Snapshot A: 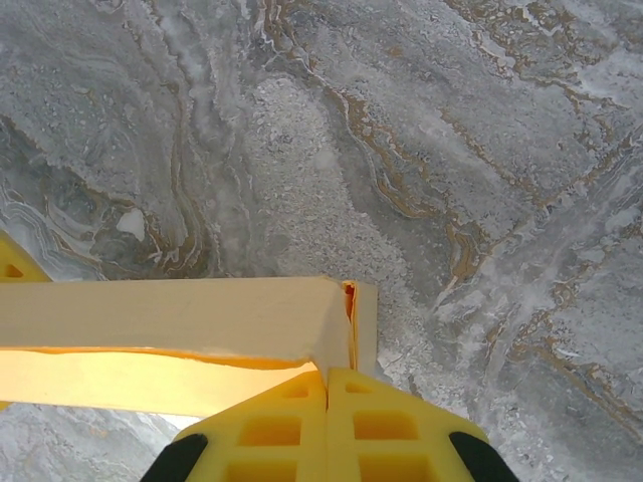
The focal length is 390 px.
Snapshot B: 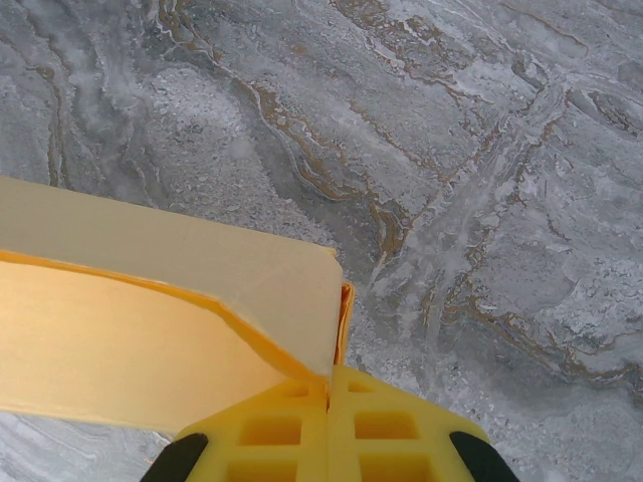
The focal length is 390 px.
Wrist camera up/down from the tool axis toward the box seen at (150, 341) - up
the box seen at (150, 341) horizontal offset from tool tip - 3.7 centimetres to the left
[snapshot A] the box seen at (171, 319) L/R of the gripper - left
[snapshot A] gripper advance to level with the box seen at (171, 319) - 1.9 centimetres
